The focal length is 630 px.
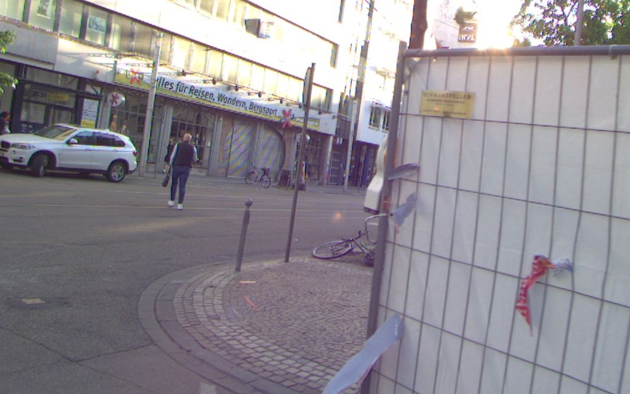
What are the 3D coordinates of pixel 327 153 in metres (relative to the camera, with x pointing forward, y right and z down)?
(44.73, 0.92, -3.04)

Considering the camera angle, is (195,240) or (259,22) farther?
(259,22)

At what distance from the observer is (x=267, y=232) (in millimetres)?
13362

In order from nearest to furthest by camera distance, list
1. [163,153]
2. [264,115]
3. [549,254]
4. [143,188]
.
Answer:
[549,254]
[143,188]
[163,153]
[264,115]

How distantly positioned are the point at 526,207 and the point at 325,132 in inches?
1638

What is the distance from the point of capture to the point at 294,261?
32.5 feet

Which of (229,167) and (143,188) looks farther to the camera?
(229,167)

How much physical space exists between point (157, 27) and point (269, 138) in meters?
11.3

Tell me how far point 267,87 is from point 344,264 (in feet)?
97.1

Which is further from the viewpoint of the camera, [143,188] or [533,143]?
[143,188]

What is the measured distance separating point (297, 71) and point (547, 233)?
38583 mm

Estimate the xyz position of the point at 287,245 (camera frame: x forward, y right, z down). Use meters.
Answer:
(11.89, -0.49, 0.87)

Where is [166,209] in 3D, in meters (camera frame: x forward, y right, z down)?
(15.40, -3.50, 0.27)

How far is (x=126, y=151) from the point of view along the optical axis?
23.4 m

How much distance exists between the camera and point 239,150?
3743 centimetres

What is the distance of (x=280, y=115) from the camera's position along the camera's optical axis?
128 ft

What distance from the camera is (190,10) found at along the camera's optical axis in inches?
1244

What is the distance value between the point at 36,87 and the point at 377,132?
1175 inches

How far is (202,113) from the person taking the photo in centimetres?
3445

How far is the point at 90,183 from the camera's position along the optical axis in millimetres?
21169

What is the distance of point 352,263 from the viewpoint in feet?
33.8

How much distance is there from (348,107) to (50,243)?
128 feet

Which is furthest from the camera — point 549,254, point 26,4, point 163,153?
point 163,153
